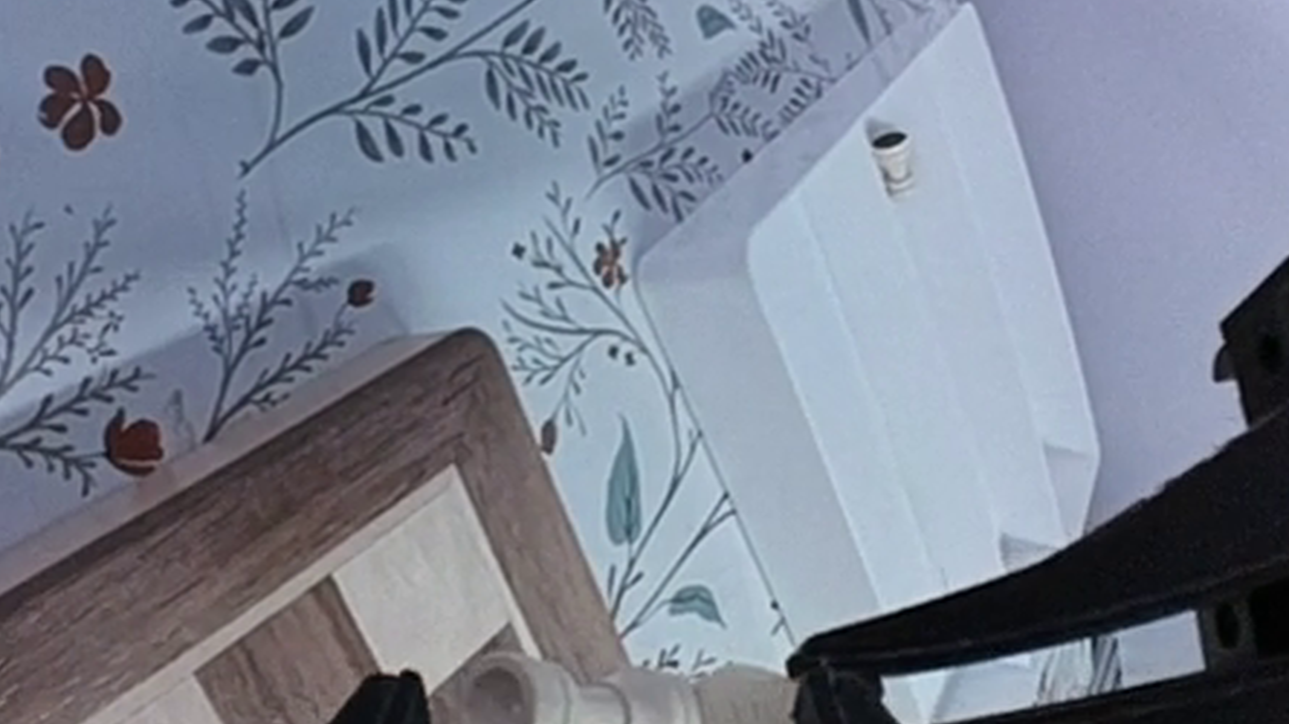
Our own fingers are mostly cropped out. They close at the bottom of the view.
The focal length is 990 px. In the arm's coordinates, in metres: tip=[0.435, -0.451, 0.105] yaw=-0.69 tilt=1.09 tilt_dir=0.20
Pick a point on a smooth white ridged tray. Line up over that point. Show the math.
Smooth white ridged tray: pixel (873, 354)
Spot straight below the gripper: (500, 699)
Offset right in the image: about 0.260 m
Offset up in the image: about 0.085 m
Image right, in the arm's axes = (cos(yaw), sin(yaw)) = (cos(-0.69), sin(-0.69)) = (0.771, -0.637)
Image up, in the arm's axes = (-sin(yaw), cos(yaw)) = (0.637, 0.771)
Move = offset right * image right + offset up * image up = 0.260 * (0.771, -0.637) + 0.085 * (0.637, 0.771) = (0.255, -0.100) m
Target = tip + move = (0.435, -0.451) + (0.255, -0.100) = (0.690, -0.551) m
Distance to move = sqrt(0.255^2 + (-0.100)^2) = 0.274 m
Already lined up (within 0.02 m)? 0.274 >= 0.02, so no
